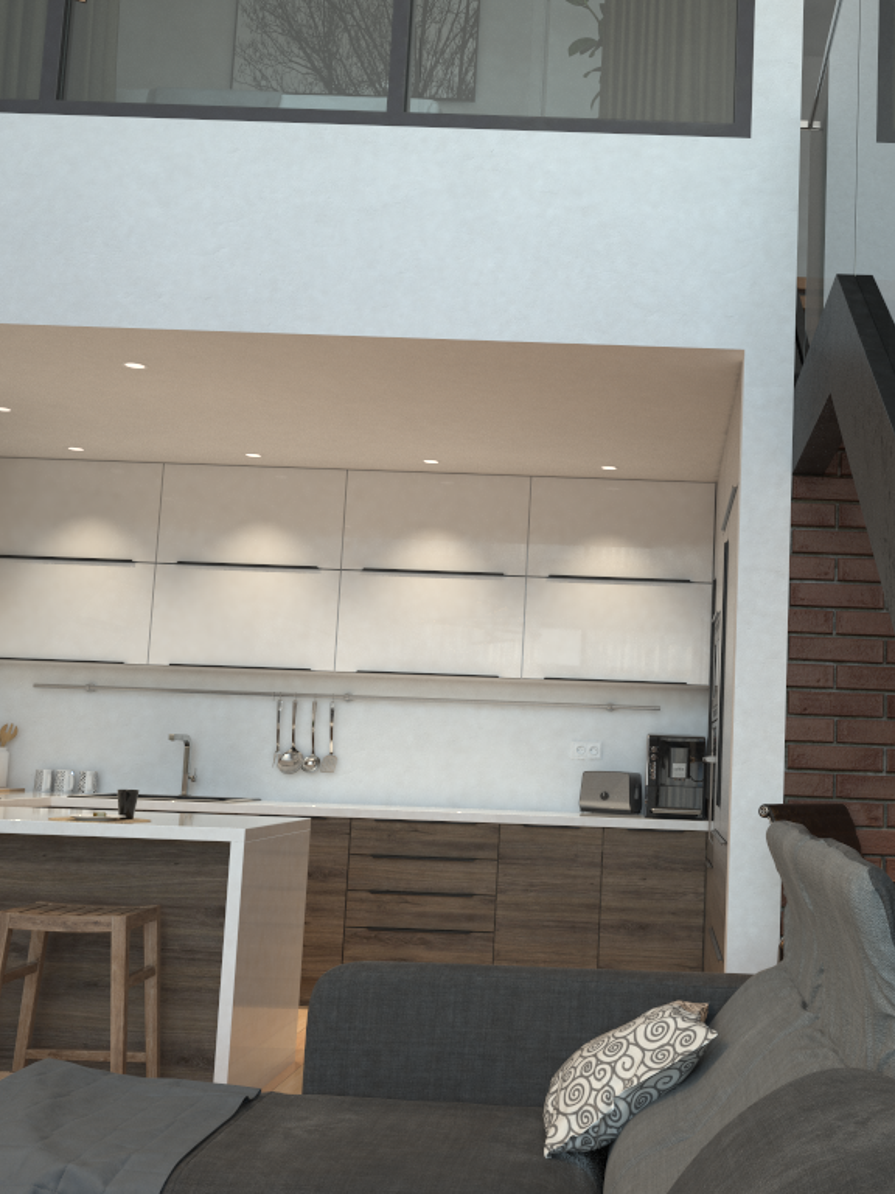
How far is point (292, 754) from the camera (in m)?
6.534
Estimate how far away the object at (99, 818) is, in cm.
431.2
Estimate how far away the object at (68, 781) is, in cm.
651.4
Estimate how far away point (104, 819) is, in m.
4.352
